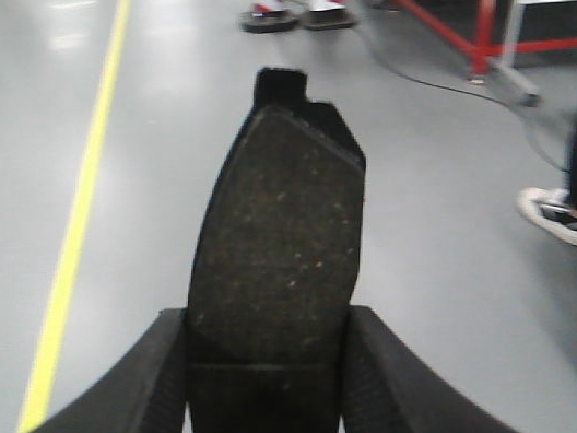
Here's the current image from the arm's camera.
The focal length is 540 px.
Depth to the spot at pixel (468, 176), please.
[A] 344 centimeters
[B] 211 centimeters
B
From this vantage point, how far off is the spot at pixel (346, 24)?
[A] 737 centimeters
[B] 360 centimeters
B
The spot at pixel (531, 82) closer than the spot at pixel (66, 252)?
[A] Yes
[B] No
B
